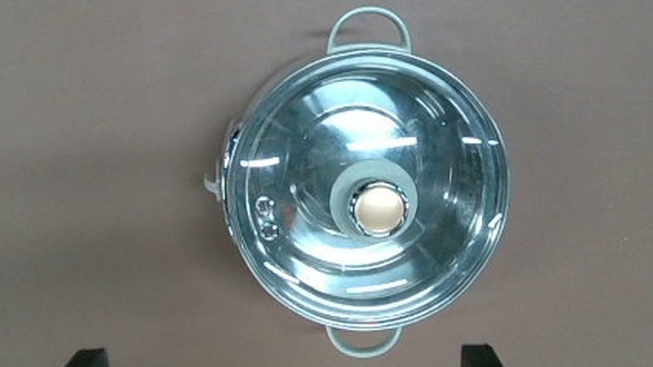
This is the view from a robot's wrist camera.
Query: the pot located at (361, 179) how wide
(a) 5.8 cm
(b) 11.8 cm
(c) 24.1 cm
(d) 2.8 cm
Result: c
Query: How far is the pot located at (361, 179) from me, looking through this camera?
(a) 46.2 cm
(b) 170.3 cm
(c) 88.8 cm
(d) 24.1 cm
Result: a
